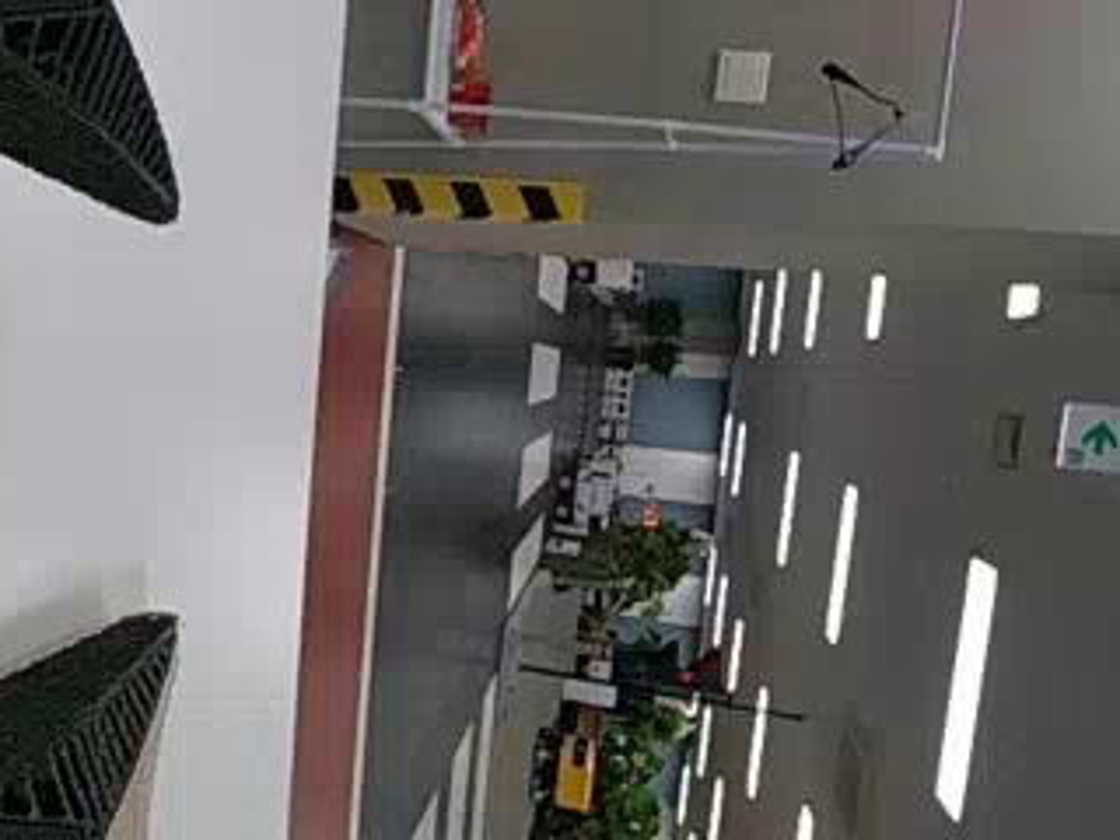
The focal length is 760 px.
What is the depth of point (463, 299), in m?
4.193
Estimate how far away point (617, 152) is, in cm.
192.1
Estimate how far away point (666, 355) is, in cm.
1484.9
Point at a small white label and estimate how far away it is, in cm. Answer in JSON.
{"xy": [1100, 446], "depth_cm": 254.0}
